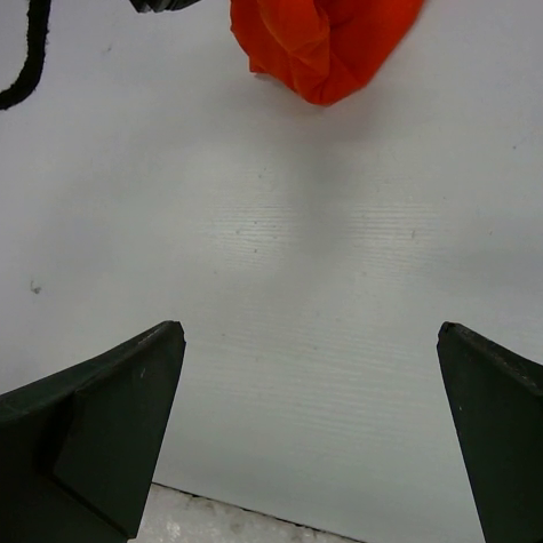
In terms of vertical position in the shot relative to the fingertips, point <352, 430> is further down.
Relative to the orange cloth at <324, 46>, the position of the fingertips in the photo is lower.
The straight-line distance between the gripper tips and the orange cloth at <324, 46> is 25.8 centimeters.
